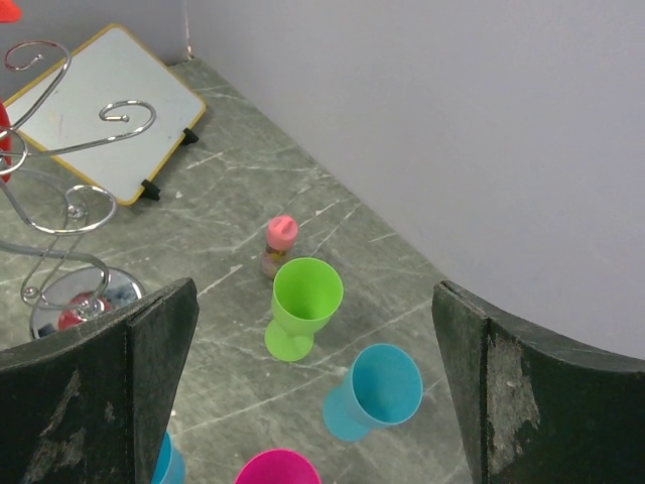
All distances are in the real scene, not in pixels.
Tell me the distance between point (467,182) and point (440,360). The direct distance between point (467,182) and point (440,360) works out to 28.4 cm.
How far apart are point (135,230) and point (232,16) in real space, point to point? The distance separating point (135,230) and point (232,16) is roughly 46.0 cm.
Depth to point (358,278), please. Point (358,278) has a depth from the camera of 68.4 cm.
Okay, point (232,16) versus point (426,399): which one's closer to the camera? For point (232,16) versus point (426,399), closer to the camera is point (426,399).
